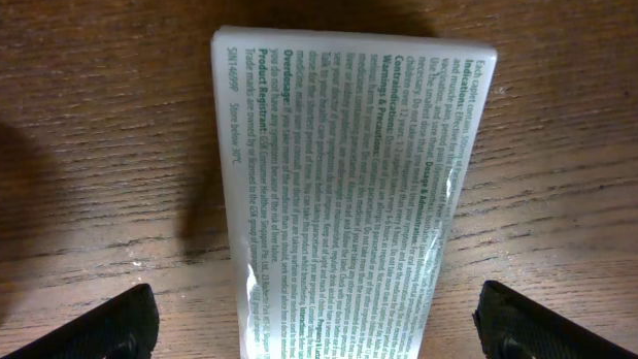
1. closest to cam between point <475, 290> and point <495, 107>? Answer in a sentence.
That's point <495, 107>.
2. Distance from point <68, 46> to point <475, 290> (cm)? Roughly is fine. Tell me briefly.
14 centimetres or so.
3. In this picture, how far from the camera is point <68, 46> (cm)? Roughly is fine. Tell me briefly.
8 centimetres, roughly.
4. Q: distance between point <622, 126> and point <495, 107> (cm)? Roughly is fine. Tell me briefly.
Straight line: 4 centimetres.
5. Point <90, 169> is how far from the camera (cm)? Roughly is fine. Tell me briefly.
Roughly 9 centimetres from the viewpoint.
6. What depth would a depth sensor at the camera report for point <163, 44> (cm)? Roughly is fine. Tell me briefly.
Looks like 8 centimetres.
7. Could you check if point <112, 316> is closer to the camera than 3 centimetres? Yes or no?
No.
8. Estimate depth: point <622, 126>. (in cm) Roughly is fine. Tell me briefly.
Roughly 9 centimetres.
